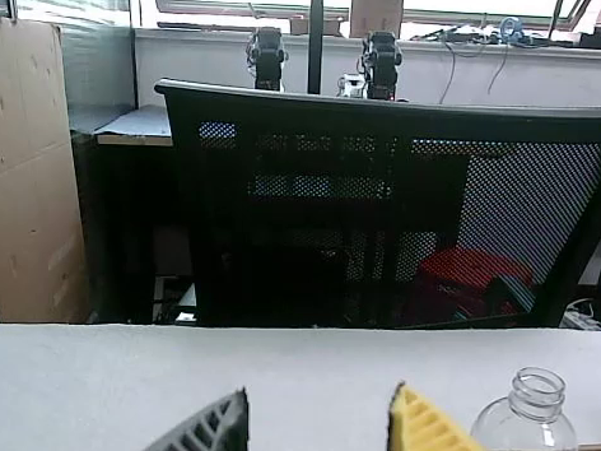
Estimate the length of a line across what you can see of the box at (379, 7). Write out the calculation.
Actual span: about 17.7 cm
Opposite edges: (350, 7), (403, 7)
Span in pixels = 403 - 350 = 53 px
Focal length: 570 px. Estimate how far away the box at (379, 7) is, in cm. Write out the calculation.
Depth = focal length * actual span / span in pixels = 570 * 17.7 / 53 = 190.4 cm
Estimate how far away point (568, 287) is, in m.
0.655
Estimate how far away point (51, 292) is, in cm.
120.1
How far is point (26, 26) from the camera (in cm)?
109.6
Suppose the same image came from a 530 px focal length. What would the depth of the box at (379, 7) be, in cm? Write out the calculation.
Depth = focal length * actual span / span in pixels = 530 * 17.7 / 53 = 177.0 cm
